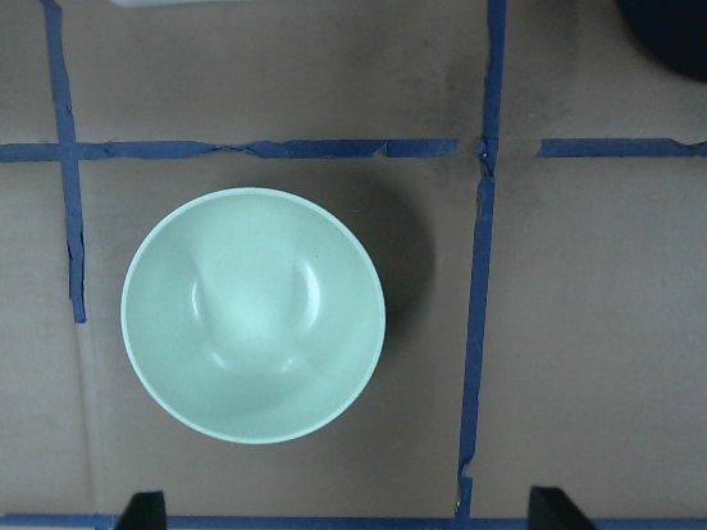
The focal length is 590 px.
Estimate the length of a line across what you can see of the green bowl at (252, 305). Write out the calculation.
Physical size ≈ 13.5 cm
Opposite edges: (122, 315), (384, 315)
Size in the image = 384 - 122 = 262 px
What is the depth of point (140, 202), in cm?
34.4
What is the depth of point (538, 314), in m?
0.354
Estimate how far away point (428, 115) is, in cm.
32.8
